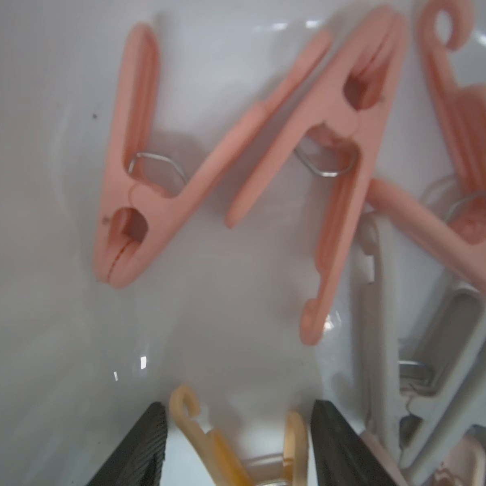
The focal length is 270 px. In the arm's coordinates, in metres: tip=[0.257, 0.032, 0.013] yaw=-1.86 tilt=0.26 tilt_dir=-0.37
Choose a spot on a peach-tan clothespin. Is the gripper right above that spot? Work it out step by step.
Peach-tan clothespin: at (198, 429)
Where the gripper would land: (240, 409)
Offset right in the picture ~ -0.014 m
Offset up in the picture ~ -0.002 m
Picture right, in the arm's axes = (cos(yaw), sin(yaw)) = (cos(-1.86), sin(-1.86)) = (-0.285, -0.958)
Picture up, in the arm's axes = (-sin(yaw), cos(yaw)) = (0.958, -0.285)
Move = offset right * picture right + offset up * picture up = -0.014 * (-0.285, -0.958) + (-0.002) * (0.958, -0.285) = (0.002, 0.014) m
Goal = tip + move = (0.257, 0.032) + (0.002, 0.014) = (0.259, 0.046) m
Distance to move = sqrt(0.002**2 + 0.014**2) = 0.014 m
Lined up (within 0.02 m)? 0.014 < 0.02, so yes
